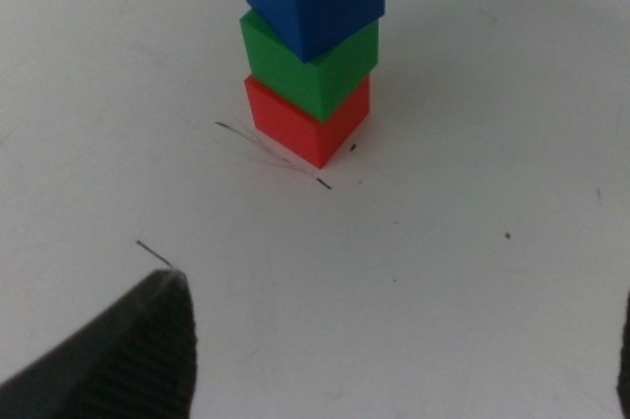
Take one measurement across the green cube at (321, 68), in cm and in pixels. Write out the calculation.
Physical size ~ 6.3 cm
Edges: (248, 62), (368, 73)
Apparent size = sqrt((368 - 248)**2 + (73 - 62)**2) = 121 px
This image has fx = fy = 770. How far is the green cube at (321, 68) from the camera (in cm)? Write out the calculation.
Depth = focal length * physical size / apparent size = 770 * 6.3 / 121 = 40.1 cm
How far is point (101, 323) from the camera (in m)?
0.10
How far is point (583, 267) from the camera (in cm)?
40.9
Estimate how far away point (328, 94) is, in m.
0.39
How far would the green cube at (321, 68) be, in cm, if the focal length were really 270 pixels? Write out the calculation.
Depth = focal length * physical size / apparent size = 270 * 6.3 / 121 = 14.1 cm
